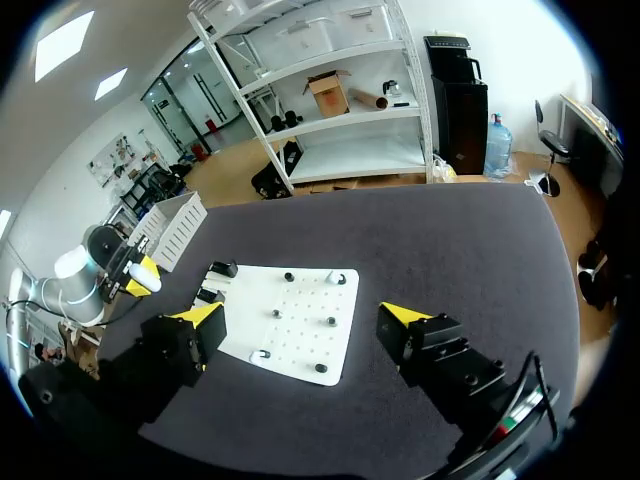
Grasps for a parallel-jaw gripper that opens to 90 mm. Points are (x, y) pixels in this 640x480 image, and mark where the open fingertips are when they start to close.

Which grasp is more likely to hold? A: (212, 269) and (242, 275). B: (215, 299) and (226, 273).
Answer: A

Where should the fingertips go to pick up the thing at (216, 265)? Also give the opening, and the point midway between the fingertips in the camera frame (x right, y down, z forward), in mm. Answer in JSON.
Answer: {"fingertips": [[219, 286], [237, 257]], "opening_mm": 66, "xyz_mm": [-146, 72, 369]}

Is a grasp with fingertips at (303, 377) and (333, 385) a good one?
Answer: No

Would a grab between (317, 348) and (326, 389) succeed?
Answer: No

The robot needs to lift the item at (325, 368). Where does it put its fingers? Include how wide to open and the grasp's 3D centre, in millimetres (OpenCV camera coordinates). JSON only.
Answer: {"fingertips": [[317, 380], [326, 356]], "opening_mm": 33, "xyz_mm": [17, 161, 214]}

